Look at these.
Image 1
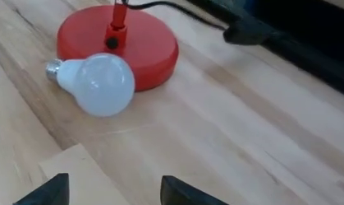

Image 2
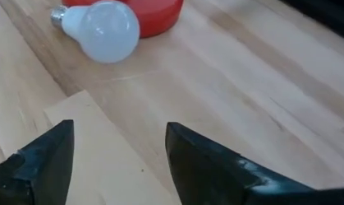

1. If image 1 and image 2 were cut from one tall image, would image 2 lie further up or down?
down
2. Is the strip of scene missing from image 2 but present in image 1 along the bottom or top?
top
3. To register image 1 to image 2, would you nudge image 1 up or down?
up
